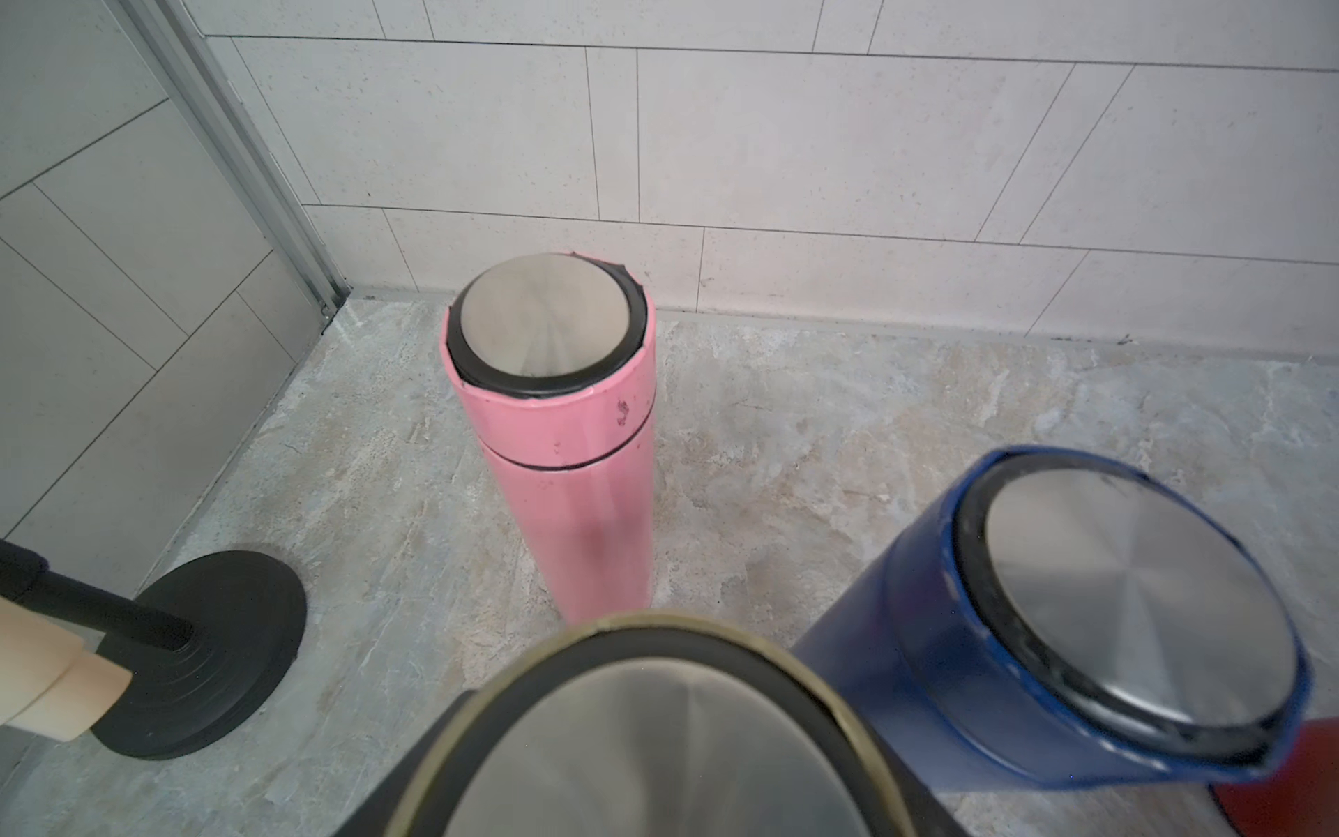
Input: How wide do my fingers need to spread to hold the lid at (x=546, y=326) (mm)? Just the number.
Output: 55
